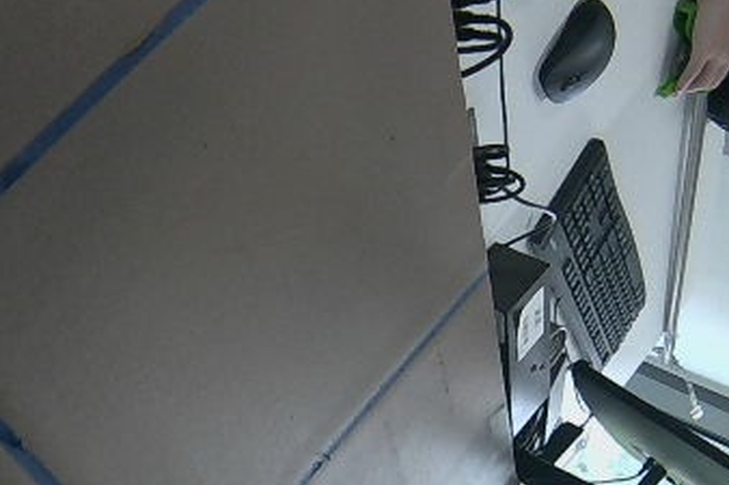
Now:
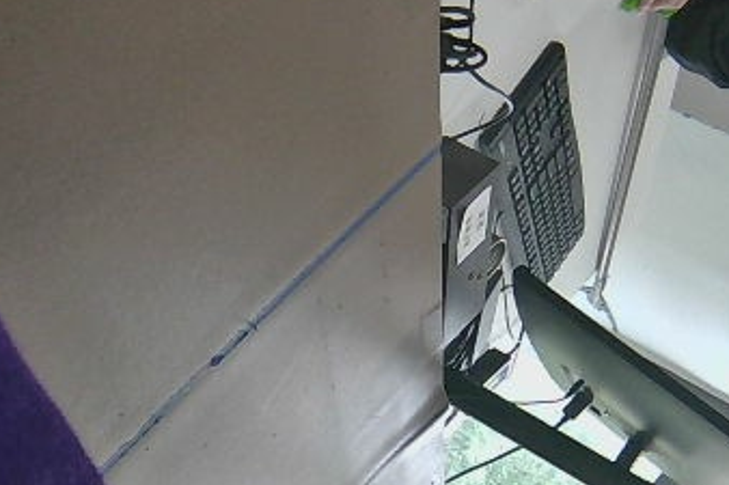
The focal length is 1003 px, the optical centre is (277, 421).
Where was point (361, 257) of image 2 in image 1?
[422, 378]
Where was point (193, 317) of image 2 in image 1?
[270, 460]
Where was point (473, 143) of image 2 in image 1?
[523, 247]
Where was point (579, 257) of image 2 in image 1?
[644, 323]
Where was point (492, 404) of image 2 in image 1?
[567, 484]
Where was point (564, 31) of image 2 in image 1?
[602, 127]
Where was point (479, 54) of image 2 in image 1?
[517, 181]
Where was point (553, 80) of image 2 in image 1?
[596, 175]
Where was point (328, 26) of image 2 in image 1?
[372, 196]
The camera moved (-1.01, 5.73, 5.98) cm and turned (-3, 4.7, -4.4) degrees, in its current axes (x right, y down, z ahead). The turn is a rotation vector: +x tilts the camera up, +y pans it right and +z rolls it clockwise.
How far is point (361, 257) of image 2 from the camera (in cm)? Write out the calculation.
In image 1: (422, 378)
Lens distortion: small
Without the rotation = (422, 378) rotated by (3, -4.7, 4.4) degrees = (344, 334)
Disparity in y = 334 - 257 = 77 px
Pixels from centre = 334 - 421 = -87 px
Depth = (focal length * move down - pixels from centre * move ahead) / disparity = (1003 * 5.73 - (-87) * 5.98) / 77 = (5747.19 - (-520.26)) / 77 = 6267.45 / 77 = 81.4 cm
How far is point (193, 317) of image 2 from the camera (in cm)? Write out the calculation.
In image 1: (270, 460)
Lens distortion: small
Without the rotation = (270, 460) rotated by (3, -4.7, 4.4) degrees = (187, 404)
Disparity in y = 404 - 317 = 87 px
Pixels from centre = 404 - 421 = -17 px
Depth = (focal length * move down - pixels from centre * move ahead) / disparity = (1003 * 5.73 - (-17) * 5.98) / 87 = (5747.19 - (-101.66)) / 87 = 5848.85 / 87 = 67.2 cm
